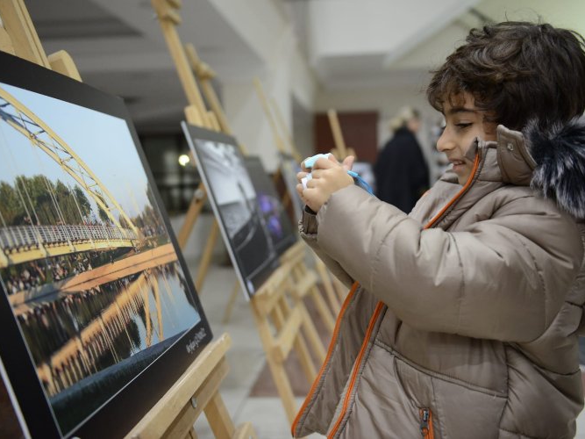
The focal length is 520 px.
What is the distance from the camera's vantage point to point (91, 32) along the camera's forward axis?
2513mm

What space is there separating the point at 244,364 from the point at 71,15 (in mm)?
1769

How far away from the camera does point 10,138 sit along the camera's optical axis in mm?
667

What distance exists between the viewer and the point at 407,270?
0.70 metres

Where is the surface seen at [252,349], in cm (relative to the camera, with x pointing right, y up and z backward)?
(-23, -73, -293)

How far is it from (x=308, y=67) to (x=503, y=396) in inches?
289

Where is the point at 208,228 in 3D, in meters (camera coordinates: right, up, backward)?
(-1.04, -0.11, -6.39)

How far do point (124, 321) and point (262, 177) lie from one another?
1.71 meters

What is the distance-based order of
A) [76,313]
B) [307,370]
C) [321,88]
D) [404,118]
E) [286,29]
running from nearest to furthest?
[76,313], [307,370], [404,118], [286,29], [321,88]

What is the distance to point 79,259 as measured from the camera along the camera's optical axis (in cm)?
72

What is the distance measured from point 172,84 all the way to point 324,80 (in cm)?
494

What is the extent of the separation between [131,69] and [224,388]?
7.50 ft

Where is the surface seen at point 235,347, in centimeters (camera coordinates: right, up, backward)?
(-33, -73, -297)

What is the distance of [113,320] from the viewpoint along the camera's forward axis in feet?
2.50

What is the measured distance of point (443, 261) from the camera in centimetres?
70

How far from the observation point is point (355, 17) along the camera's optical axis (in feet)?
20.9

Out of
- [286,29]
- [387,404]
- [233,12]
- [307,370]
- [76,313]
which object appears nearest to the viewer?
[76,313]

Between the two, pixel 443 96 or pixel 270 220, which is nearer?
pixel 443 96

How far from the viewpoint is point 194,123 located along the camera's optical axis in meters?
1.81

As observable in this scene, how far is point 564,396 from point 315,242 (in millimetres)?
475

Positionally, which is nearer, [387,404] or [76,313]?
[76,313]

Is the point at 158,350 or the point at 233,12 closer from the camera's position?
the point at 158,350

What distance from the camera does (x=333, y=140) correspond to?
9.52 metres
